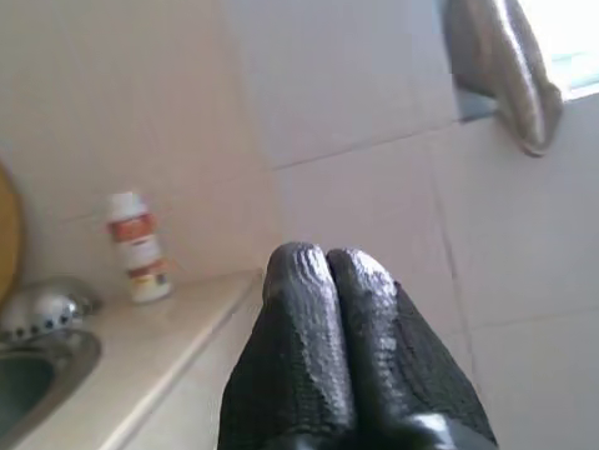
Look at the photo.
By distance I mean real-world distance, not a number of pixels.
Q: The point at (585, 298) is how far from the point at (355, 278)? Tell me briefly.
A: Around 0.597 meters.
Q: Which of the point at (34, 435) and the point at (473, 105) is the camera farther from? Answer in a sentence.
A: I think the point at (473, 105).
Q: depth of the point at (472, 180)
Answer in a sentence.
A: I'd say 0.578 meters.
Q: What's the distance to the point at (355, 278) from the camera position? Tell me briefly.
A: Approximately 0.078 meters.
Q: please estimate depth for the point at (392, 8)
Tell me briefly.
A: About 0.566 meters.
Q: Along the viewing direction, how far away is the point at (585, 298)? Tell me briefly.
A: Depth: 0.579 meters.
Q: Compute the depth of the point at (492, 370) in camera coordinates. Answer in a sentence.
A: I'd estimate 0.613 meters.
